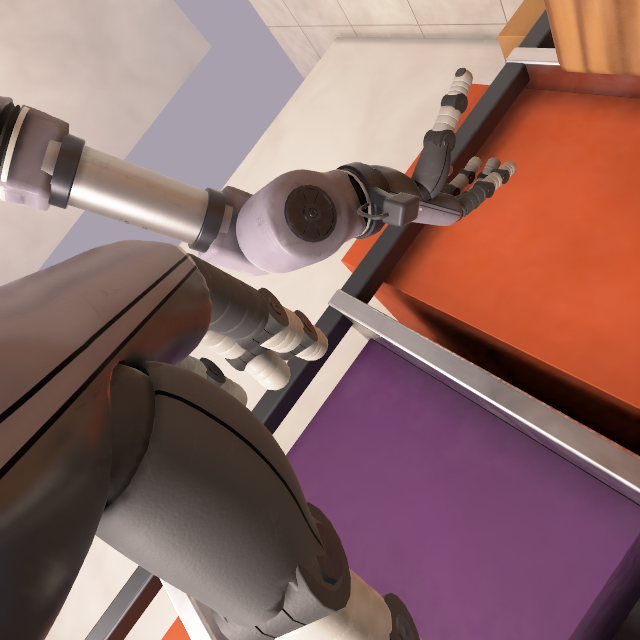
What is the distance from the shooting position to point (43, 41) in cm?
284.7

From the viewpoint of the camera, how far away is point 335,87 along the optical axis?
7.155ft

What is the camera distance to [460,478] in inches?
23.23

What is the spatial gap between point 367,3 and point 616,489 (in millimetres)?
2111

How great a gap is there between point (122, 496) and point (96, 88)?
3.625 metres

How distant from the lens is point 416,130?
1771 mm

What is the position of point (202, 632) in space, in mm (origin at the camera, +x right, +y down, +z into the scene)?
(-142, 377, 604)

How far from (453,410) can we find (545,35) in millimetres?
574

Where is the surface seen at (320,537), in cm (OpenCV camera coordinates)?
(0.0, 4.2, 9.7)

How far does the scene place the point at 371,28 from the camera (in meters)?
2.152

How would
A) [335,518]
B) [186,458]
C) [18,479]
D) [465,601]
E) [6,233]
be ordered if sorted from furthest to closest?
[6,233], [335,518], [465,601], [186,458], [18,479]

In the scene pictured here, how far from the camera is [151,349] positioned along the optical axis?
0.288ft

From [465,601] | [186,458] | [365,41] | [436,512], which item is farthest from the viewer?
[365,41]

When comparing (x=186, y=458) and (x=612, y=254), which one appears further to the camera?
(x=612, y=254)

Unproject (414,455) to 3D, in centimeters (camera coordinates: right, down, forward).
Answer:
(12.0, 17.1, 63.3)

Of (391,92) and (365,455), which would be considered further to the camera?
(391,92)

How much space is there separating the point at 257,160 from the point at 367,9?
761 mm

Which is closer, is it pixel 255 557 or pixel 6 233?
pixel 255 557

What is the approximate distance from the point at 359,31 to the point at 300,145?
0.607 m

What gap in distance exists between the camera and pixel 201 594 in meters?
0.082

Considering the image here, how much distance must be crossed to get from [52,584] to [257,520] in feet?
0.103

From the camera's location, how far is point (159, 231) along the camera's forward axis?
0.416 meters

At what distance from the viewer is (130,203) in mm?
391
